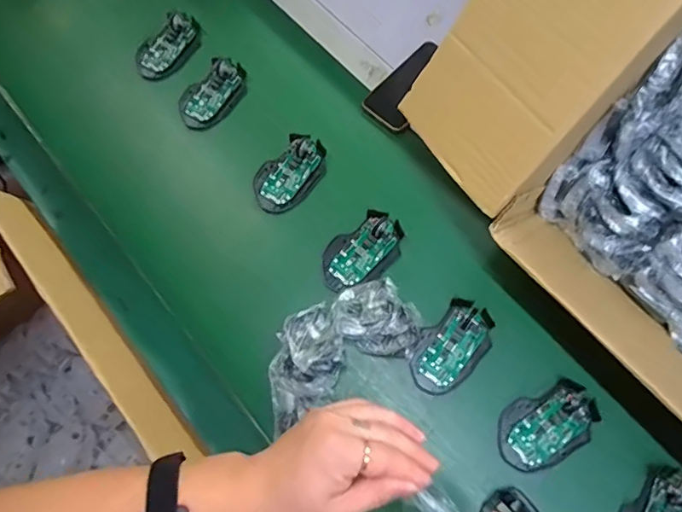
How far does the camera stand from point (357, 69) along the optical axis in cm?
72.9

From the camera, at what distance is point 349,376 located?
22.59 inches

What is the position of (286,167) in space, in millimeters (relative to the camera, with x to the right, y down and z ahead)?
(-71, -117, 667)

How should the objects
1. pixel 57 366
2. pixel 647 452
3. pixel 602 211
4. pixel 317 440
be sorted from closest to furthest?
pixel 317 440 → pixel 602 211 → pixel 647 452 → pixel 57 366

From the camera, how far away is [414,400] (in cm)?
56.5

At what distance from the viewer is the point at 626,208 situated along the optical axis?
1.572ft

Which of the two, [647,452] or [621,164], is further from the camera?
[647,452]

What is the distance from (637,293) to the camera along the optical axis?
1.660 feet

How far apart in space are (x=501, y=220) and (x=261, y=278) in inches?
14.17

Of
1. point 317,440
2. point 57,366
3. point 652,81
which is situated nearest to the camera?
point 317,440

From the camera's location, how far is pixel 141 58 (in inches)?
29.62

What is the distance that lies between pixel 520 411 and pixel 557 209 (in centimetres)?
23.0

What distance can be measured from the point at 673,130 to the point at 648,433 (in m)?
0.389

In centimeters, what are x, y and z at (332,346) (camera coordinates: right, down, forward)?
(-1.0, 10.2, 56.2)

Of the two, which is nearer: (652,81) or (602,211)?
(652,81)

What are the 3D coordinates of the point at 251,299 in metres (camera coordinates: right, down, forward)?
(-0.125, 0.062, 0.709)

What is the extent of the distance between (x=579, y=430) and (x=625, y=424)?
0.155m

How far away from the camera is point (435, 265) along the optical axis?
0.786m

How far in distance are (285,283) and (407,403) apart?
0.845ft

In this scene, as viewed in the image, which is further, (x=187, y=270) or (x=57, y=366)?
(x=57, y=366)

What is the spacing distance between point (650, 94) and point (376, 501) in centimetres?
43.2

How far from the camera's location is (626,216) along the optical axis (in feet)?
1.567

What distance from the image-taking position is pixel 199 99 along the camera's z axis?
0.718m
